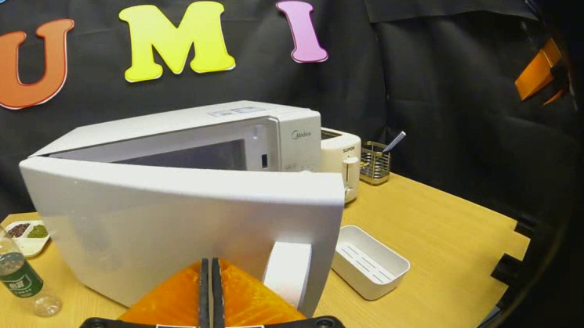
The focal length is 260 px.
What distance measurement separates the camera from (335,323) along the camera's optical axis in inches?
2.93

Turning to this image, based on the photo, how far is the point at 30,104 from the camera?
0.37 m

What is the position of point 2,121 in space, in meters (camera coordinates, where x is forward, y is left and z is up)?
(0.314, 0.753, 0.125)

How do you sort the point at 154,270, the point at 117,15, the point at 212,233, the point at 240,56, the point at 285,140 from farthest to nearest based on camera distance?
the point at 240,56
the point at 117,15
the point at 285,140
the point at 154,270
the point at 212,233

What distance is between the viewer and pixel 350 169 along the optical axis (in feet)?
1.60

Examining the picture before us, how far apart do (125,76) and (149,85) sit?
79mm

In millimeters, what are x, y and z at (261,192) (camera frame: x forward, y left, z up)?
(126, 15, -16)

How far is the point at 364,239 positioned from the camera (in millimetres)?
372

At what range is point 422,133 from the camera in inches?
37.84

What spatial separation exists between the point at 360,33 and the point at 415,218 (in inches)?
33.90

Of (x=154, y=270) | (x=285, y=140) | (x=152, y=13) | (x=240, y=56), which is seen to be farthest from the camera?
(x=240, y=56)

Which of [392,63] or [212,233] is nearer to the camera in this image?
[212,233]

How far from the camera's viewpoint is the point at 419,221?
0.46 m

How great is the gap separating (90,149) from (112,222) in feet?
0.44

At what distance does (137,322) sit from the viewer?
0.06 meters

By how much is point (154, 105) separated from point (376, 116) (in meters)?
0.88

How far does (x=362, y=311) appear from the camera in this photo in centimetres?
26.4

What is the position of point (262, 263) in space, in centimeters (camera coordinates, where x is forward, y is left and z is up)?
(14.2, 1.5, -6.9)

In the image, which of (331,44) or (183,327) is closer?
(183,327)

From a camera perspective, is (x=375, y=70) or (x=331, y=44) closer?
(x=331, y=44)

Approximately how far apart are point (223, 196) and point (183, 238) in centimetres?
4.8

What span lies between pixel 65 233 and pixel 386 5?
1261 millimetres

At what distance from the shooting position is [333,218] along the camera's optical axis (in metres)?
0.13
